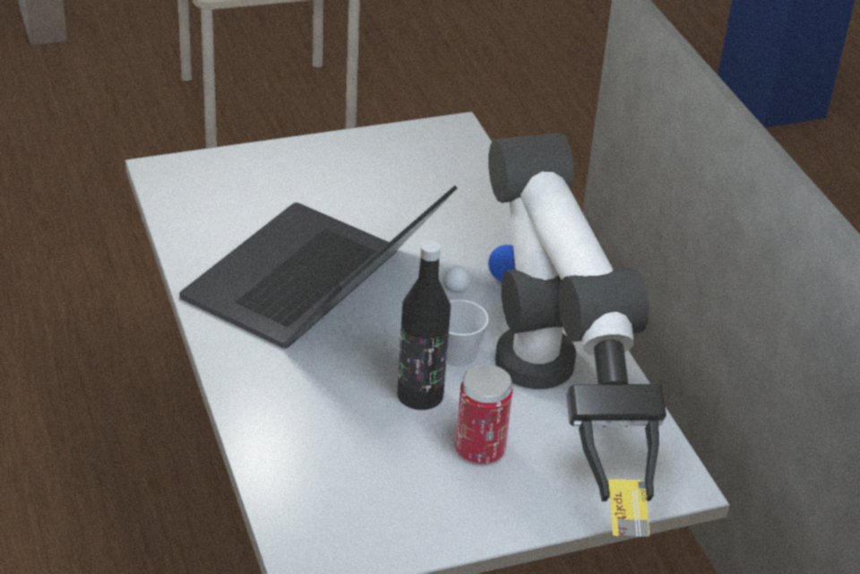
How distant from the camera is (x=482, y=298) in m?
2.819

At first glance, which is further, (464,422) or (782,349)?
(782,349)

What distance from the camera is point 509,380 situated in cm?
243.8

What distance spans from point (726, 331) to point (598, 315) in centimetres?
65.5

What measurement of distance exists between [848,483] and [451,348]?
69.9cm

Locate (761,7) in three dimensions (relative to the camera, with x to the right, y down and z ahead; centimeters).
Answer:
(90.9, -76.5, 442.2)

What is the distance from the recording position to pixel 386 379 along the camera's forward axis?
2.638 m

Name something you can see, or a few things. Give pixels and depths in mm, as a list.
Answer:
- card (629, 508): 2325 mm
- ball (458, 278): 2799 mm

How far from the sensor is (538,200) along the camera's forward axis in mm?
2521

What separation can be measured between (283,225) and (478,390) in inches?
26.47

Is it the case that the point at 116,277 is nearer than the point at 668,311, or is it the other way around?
the point at 668,311

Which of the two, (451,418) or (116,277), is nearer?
(451,418)

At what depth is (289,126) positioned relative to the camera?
14.422 feet

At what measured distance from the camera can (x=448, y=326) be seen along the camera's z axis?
2507 mm

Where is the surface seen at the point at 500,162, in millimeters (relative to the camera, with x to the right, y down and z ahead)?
(111, -196, 2548)

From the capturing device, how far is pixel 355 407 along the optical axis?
258.2 cm

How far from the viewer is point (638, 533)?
7.574ft

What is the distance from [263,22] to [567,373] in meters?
2.485
